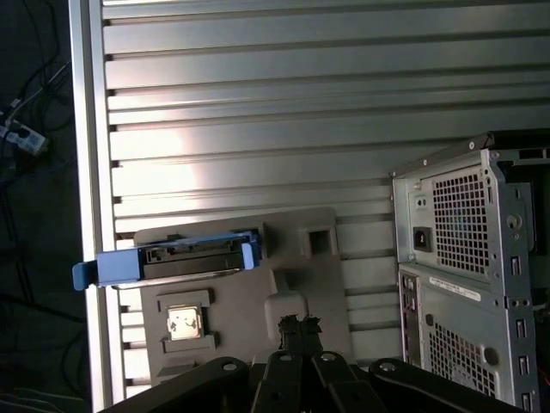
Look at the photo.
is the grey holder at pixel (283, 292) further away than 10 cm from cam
Yes

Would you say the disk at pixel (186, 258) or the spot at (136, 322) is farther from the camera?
The spot at (136, 322)

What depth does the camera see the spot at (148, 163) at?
37.2 cm

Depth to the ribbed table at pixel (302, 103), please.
37.8 cm

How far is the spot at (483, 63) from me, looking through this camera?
38.3 cm

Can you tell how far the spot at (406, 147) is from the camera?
37.9 cm

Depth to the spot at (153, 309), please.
35.8 cm

